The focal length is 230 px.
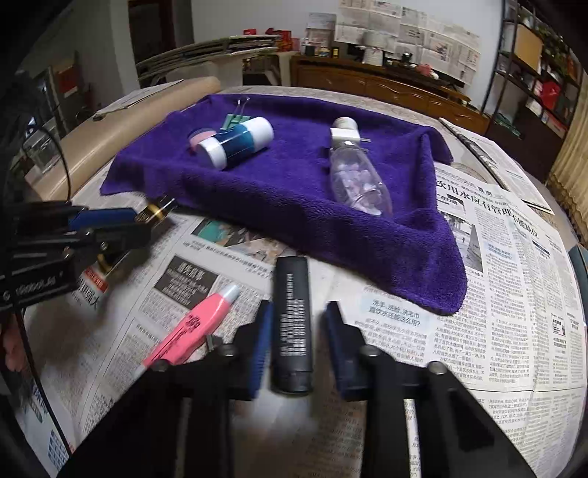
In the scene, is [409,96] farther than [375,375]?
Yes

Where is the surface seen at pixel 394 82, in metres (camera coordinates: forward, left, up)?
(1.363, -0.794, 1.398)

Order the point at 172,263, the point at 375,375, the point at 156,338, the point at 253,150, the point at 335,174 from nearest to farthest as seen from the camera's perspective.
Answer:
the point at 375,375, the point at 156,338, the point at 172,263, the point at 335,174, the point at 253,150

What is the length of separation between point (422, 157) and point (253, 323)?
208mm

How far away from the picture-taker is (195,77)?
3.372 feet

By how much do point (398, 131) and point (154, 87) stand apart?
68.5 cm

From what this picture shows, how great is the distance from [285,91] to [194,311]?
19.61 inches

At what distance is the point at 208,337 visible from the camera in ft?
0.366

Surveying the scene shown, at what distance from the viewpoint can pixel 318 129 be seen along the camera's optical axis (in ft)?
0.864

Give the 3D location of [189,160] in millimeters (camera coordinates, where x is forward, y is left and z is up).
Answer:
(222, 124, 104)

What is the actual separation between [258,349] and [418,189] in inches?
6.74

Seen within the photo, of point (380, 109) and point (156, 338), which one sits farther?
point (380, 109)

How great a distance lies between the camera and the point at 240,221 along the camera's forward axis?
0.160 metres

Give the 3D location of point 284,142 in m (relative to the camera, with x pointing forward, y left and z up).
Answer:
(0.239, 0.016, 0.125)

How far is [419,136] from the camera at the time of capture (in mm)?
210

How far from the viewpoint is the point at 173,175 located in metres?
0.157

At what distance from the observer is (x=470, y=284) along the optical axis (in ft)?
0.456

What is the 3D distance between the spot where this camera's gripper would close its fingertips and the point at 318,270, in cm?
3.1

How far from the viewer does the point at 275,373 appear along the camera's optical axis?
4.00 inches

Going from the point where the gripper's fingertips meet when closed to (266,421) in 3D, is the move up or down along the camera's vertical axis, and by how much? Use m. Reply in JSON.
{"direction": "down", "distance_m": 0.050}

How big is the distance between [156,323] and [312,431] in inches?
4.45

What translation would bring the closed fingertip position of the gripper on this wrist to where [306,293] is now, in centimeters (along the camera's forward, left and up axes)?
(-0.6, -0.3, 1.3)

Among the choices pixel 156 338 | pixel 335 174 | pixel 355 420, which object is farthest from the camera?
pixel 335 174

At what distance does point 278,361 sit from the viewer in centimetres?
10.3

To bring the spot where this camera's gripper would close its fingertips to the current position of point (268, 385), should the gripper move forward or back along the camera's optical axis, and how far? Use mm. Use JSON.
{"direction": "back", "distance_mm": 26}

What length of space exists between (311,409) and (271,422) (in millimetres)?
22

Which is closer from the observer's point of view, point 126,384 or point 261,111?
point 126,384
